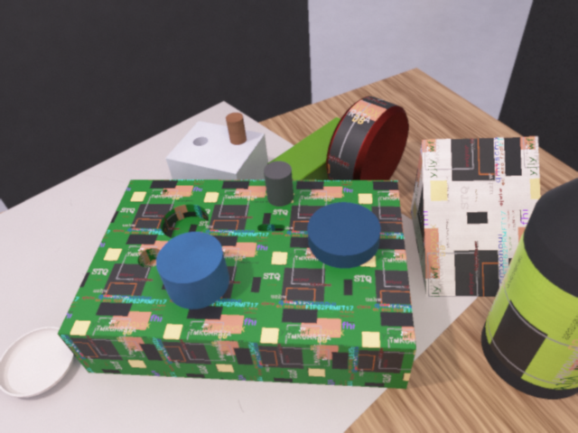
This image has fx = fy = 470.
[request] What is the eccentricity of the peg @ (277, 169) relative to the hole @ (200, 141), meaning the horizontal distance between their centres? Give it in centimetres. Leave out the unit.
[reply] 10.6
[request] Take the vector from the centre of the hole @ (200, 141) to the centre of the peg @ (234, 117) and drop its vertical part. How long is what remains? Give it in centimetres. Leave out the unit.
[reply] 3.4
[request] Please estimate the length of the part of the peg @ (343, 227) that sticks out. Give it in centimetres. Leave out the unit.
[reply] 1.3
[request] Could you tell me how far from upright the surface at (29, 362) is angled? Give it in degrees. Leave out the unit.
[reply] 90
